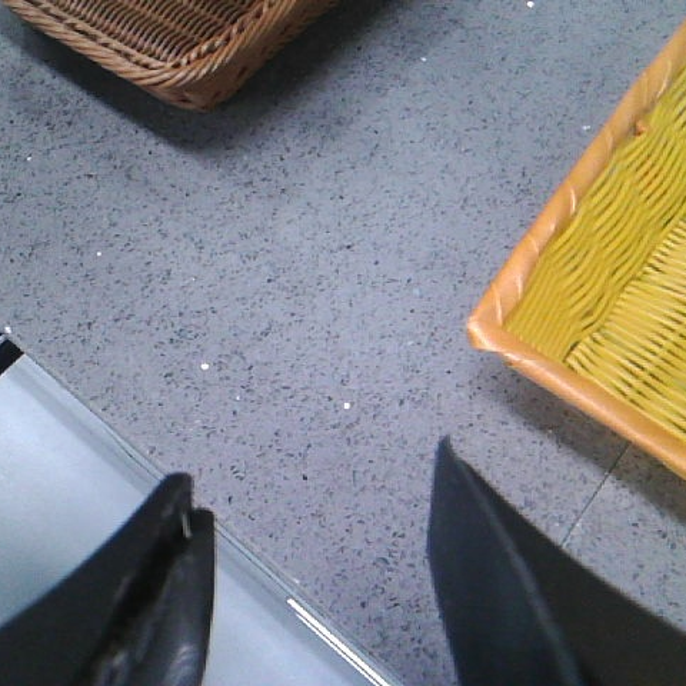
> Estimate how much forward motion is left before the fingertips come level with the yellow basket at <626, 300>.
223 millimeters
> does the tool need to go right to center on the yellow basket at <626, 300>
Write 1 for yes and 0 for no.
1
